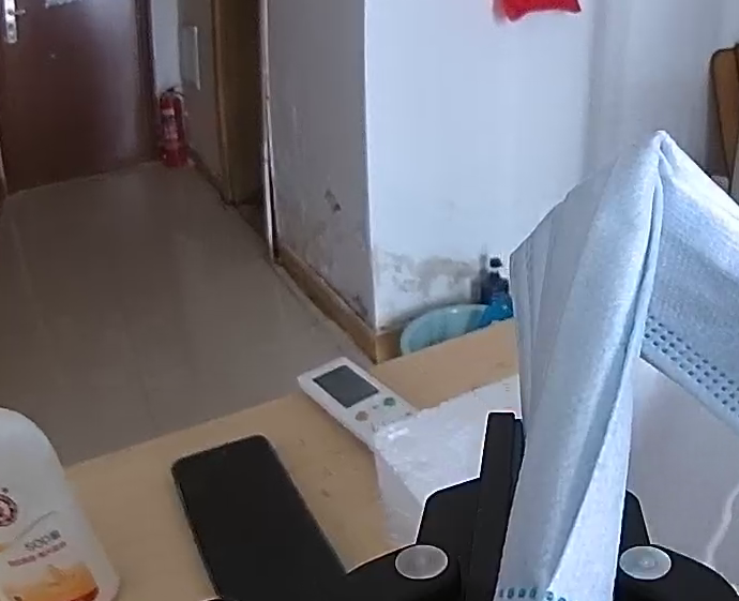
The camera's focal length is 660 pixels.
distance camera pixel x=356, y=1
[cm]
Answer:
147.7 cm.
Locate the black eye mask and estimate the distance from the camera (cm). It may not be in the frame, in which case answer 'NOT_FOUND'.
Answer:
NOT_FOUND
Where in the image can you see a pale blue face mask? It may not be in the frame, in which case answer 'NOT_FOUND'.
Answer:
x=620, y=371
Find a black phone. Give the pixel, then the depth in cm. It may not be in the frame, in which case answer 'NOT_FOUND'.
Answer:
x=251, y=524, 40.1 cm
